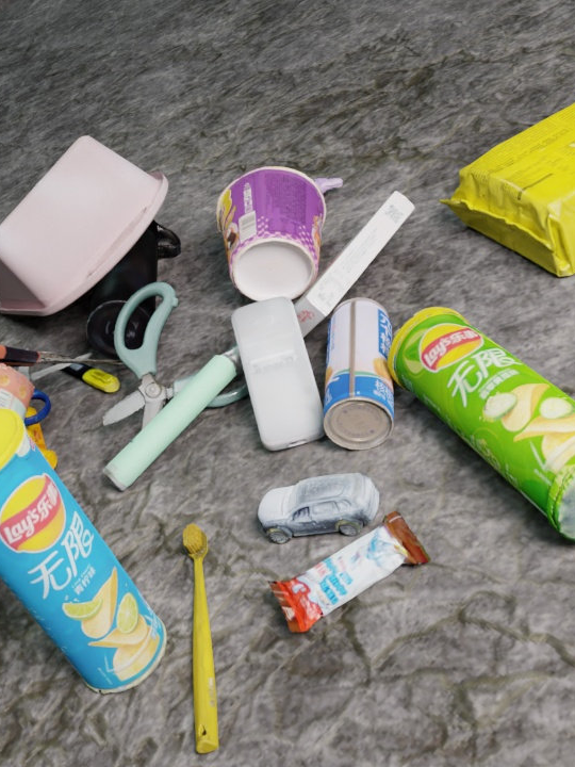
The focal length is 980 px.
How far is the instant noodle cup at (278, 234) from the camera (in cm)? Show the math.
Opposite edges: (271, 166), (271, 299)
True size ≈ 13.1 cm
Apparent size = 299 − 166 = 133 px
Depth = focal length × true size / apparent size = 980 × 13.1 / 133 = 96.5 cm
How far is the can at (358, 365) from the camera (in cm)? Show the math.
Opposite edges: (358, 297), (358, 450)
True size ≈ 12.3 cm
Apparent size = 450 − 297 = 153 px
Depth = focal length × true size / apparent size = 980 × 12.3 / 153 = 78.8 cm
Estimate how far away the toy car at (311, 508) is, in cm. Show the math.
Opposite edges: (257, 514), (380, 501)
True size ≈ 8.9 cm
Apparent size = √((380 − 257)² + (514 − 501)²) = 124 px
Depth = focal length × true size / apparent size = 980 × 8.9 / 124 = 70.3 cm
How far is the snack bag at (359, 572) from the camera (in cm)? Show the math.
Opposite edges: (282, 610), (415, 534)
True size ≈ 10.2 cm
Apparent size = √((415 − 282)² + (610 − 534)²) = 153 px
Depth = focal length × true size / apparent size = 980 × 10.2 / 153 = 65.3 cm
